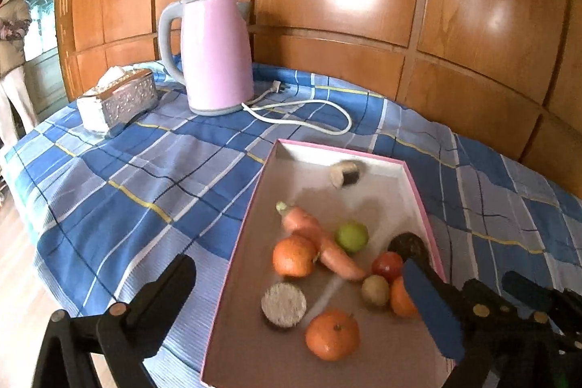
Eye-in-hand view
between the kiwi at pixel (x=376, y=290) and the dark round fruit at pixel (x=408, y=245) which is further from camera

the dark round fruit

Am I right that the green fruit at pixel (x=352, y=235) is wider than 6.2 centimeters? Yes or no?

no

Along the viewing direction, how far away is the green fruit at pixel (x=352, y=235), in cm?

22.1 centimeters

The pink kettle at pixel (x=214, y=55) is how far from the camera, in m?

0.390 meters

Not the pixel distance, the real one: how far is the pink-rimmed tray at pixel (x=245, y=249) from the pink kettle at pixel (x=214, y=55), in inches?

14.0 inches

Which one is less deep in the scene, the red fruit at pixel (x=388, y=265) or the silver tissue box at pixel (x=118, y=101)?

the red fruit

